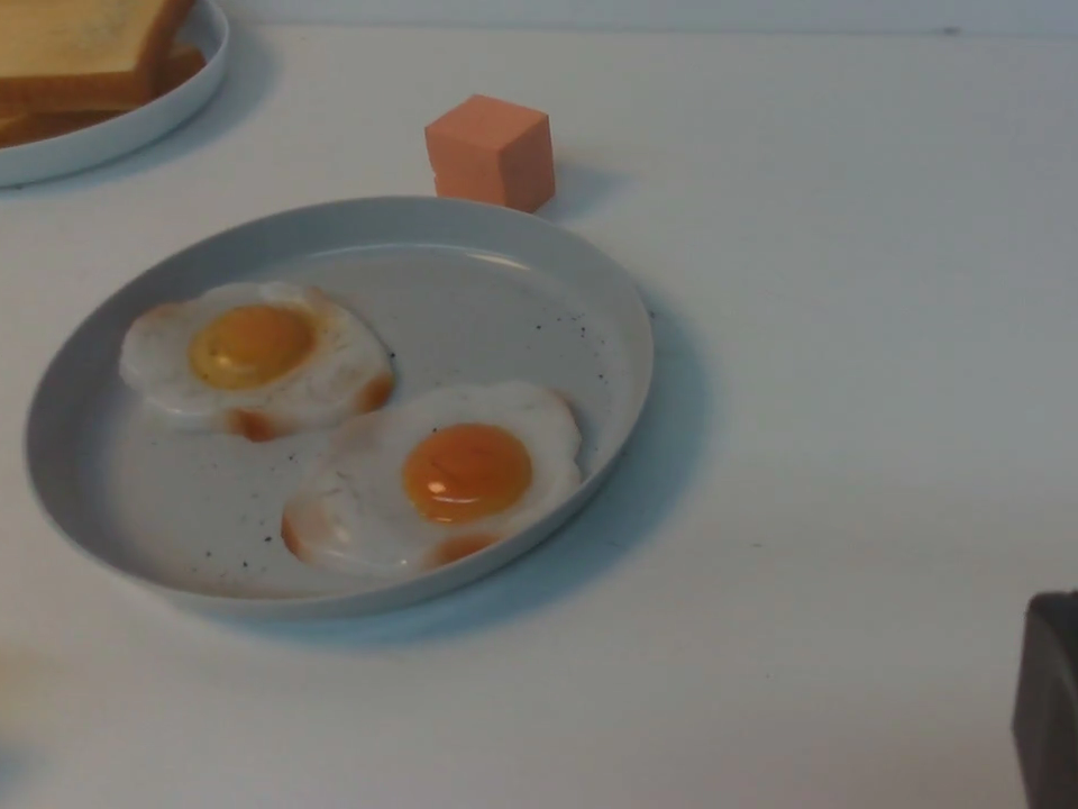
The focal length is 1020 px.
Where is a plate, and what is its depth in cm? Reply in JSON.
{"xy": [494, 301], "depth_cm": 36.9}
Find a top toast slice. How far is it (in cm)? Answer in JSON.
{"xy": [45, 54], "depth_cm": 43.3}
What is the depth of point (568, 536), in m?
0.30
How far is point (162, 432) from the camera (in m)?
0.32
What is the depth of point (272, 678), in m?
0.26
